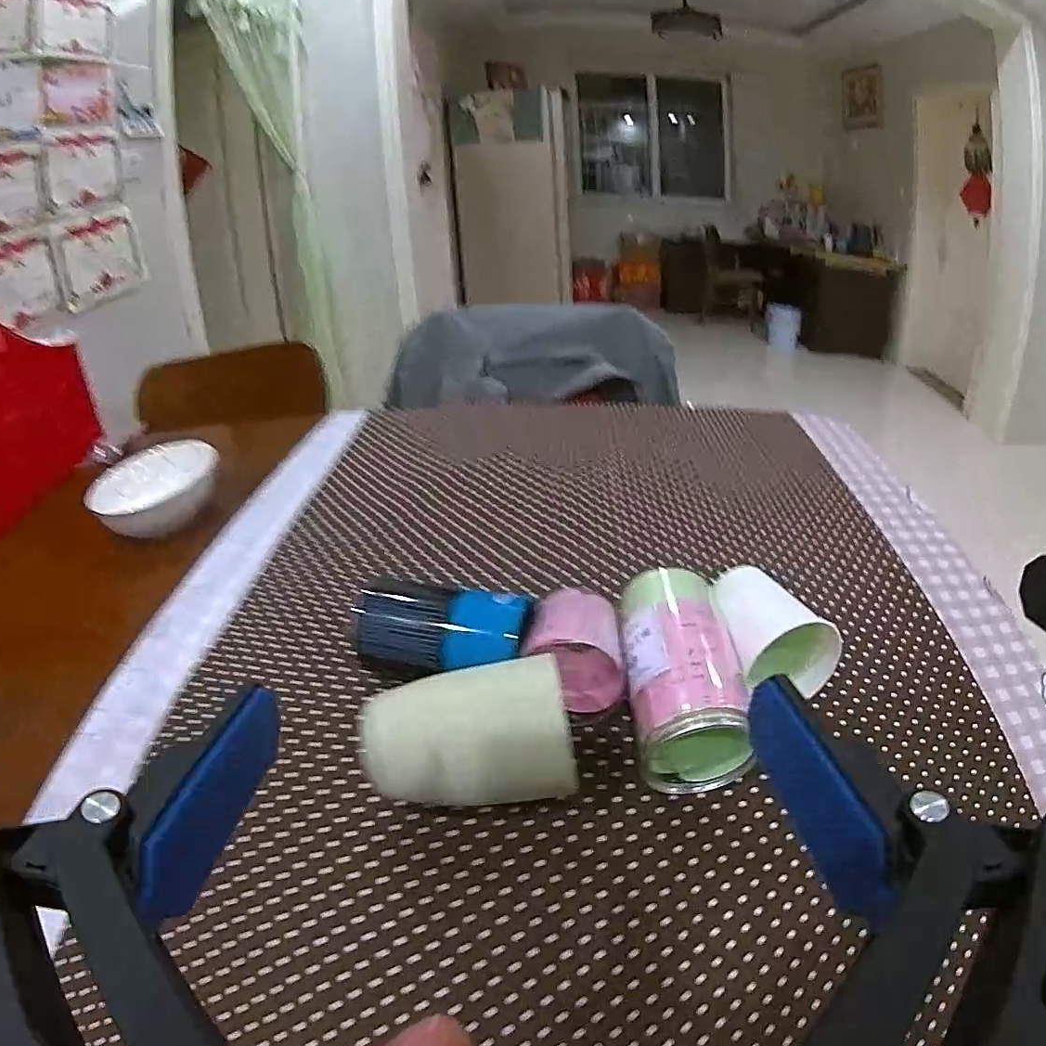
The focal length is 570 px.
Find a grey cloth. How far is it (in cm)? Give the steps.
Location: (534, 357)
Edge pixels: (393, 359), (674, 353)
Apparent span = √((674 - 393)² + (359 - 353)²) = 281 px
Physical span ≈ 50.7 cm
Distance from the camera = focal length × physical span / apparent span = 570 × 50.7 / 281 = 102.8 cm
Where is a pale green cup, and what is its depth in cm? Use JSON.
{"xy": [469, 742], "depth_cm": 26.2}
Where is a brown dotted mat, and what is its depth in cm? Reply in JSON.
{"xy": [554, 903], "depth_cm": 24.3}
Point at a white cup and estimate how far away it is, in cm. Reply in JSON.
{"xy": [775, 631], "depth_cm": 31.2}
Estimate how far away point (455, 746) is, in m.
0.263
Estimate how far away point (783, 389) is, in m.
2.869
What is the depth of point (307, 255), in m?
2.043
